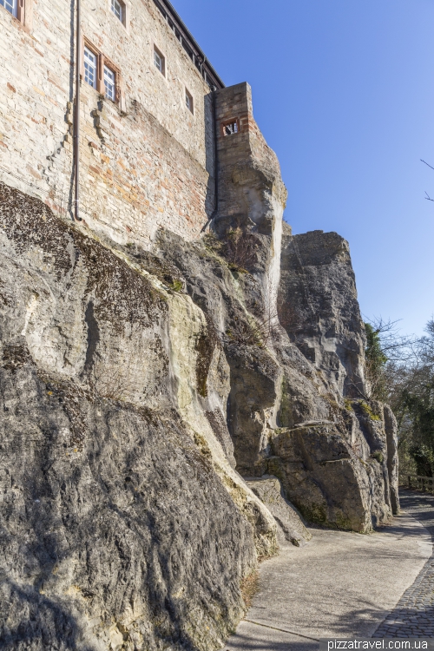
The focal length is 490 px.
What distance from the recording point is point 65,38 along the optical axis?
35.9 ft

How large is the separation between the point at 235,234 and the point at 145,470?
1195cm

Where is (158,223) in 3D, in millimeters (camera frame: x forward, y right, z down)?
(13430, -1599, -2783)

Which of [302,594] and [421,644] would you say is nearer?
[421,644]

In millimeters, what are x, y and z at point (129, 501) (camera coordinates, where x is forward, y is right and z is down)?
(5297, -939, 1892)

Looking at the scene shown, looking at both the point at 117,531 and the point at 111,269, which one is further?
the point at 111,269

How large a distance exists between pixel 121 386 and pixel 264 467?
237 inches

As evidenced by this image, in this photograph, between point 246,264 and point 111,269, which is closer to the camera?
point 111,269

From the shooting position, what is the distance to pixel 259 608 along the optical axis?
19.4 ft

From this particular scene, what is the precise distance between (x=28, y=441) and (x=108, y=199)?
25.7 ft

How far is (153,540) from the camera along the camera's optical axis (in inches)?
201

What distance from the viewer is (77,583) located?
4270 millimetres

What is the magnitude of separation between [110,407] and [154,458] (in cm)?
83

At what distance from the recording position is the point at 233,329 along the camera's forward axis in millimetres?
12789

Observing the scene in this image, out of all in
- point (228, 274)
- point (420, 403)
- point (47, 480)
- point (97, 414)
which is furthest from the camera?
point (420, 403)

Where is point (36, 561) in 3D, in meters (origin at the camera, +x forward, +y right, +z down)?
(4.11, -1.51, 1.97)

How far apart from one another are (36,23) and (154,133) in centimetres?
421

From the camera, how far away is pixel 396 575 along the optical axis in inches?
301

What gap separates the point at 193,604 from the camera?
504 centimetres

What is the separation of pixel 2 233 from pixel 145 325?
2.54 metres

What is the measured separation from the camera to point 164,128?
1480cm

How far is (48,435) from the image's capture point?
4988 millimetres

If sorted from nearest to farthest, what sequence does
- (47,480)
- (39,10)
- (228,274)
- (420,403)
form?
(47,480), (39,10), (228,274), (420,403)
